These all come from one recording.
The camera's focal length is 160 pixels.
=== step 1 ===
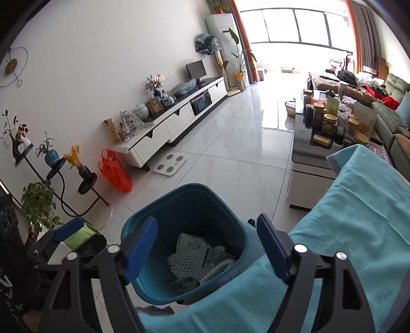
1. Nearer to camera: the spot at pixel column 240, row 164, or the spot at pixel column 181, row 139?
The spot at pixel column 240, row 164 is closer.
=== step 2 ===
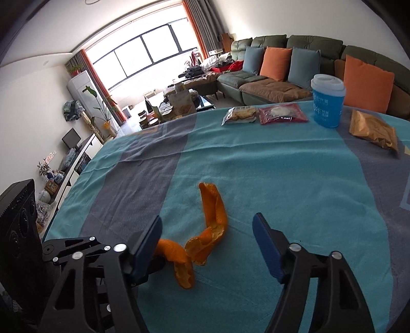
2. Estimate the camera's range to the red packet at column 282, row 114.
Its depth is about 0.23 meters.
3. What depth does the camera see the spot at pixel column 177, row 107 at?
About 1.01 meters from the camera.
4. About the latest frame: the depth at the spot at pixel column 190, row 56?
It's 2.89 meters away.
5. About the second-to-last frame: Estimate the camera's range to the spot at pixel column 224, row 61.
Maybe 2.47 meters.
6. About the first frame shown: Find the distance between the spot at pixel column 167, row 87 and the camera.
1.93 meters from the camera.
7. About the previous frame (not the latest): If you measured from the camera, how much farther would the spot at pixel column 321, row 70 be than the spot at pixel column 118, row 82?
By about 1.39 meters.
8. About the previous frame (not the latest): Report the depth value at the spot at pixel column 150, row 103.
The spot at pixel column 150, row 103 sits about 1.60 meters away.
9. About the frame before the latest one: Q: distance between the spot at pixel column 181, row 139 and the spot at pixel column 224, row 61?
Looks like 2.04 meters.
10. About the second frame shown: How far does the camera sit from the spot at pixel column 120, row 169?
It's about 0.27 meters away.
